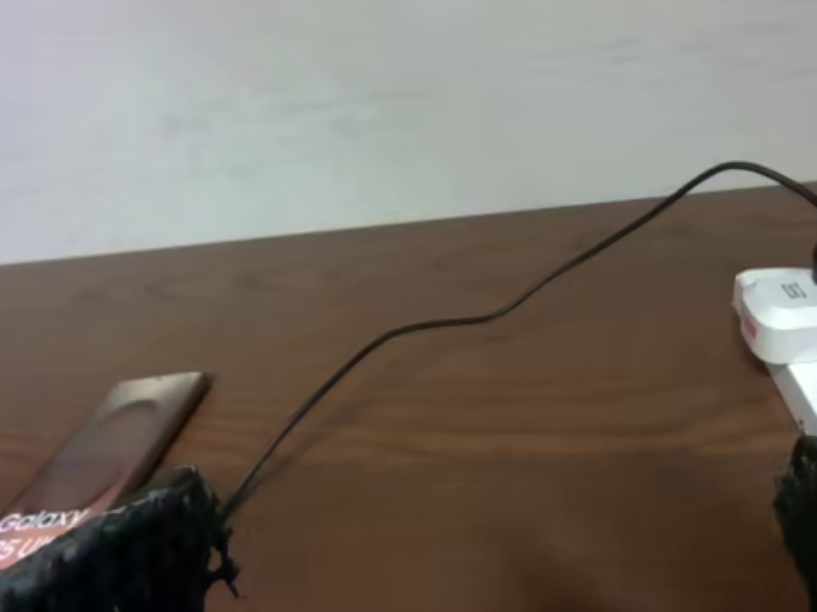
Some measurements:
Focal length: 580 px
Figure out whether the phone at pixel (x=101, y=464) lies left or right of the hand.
left
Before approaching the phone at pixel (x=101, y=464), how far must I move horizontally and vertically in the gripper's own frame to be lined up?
left by 24.1 centimetres and down by 17.9 centimetres
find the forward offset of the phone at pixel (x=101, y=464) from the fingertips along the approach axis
about 20.9 centimetres
